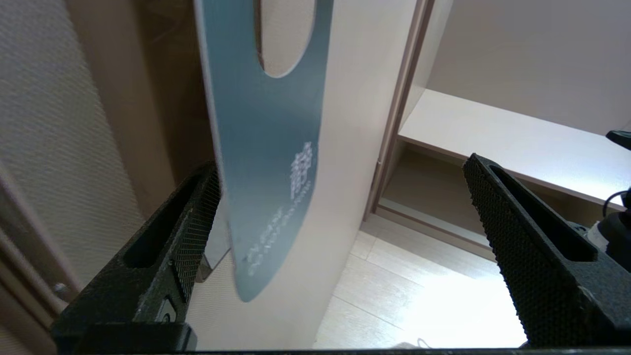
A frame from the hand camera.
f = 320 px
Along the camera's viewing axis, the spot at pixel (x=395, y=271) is 112.4 centimeters out.
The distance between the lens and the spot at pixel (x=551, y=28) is 99.0 centimeters.
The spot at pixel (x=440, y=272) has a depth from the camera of 114.3 centimeters.
